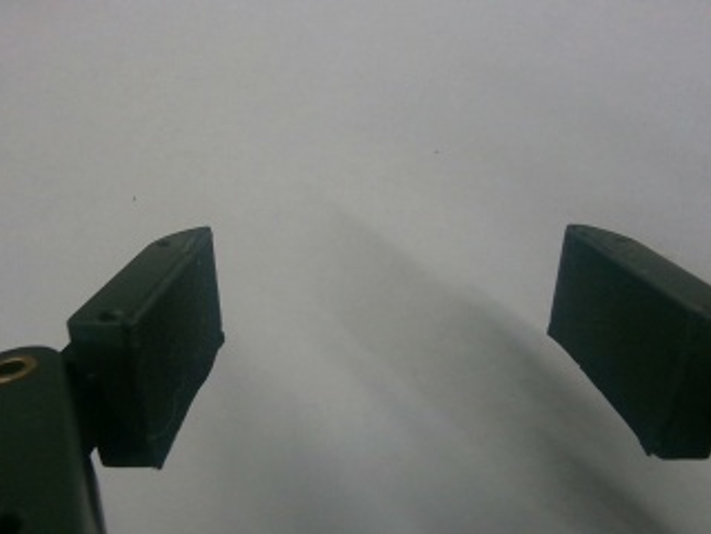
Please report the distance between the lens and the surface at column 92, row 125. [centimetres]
Its depth is about 20.6 cm.
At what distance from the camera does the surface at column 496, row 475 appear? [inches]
4.5 in from the camera.
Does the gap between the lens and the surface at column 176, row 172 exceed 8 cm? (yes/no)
Yes
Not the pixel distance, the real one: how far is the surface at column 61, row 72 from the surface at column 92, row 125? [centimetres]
Around 4.9 cm.
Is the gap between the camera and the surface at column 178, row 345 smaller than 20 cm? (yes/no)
Yes
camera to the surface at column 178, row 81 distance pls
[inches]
8.0 in or so.
